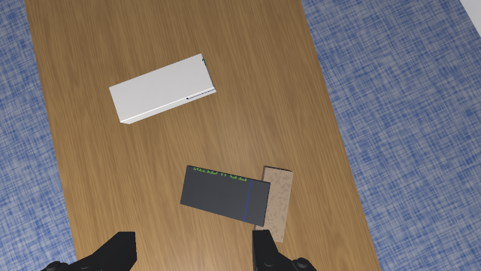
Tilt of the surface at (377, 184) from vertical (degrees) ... 90
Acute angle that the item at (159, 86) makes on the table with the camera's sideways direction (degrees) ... 20
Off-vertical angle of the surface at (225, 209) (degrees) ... 76
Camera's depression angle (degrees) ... 86
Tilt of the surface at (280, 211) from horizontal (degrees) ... 0
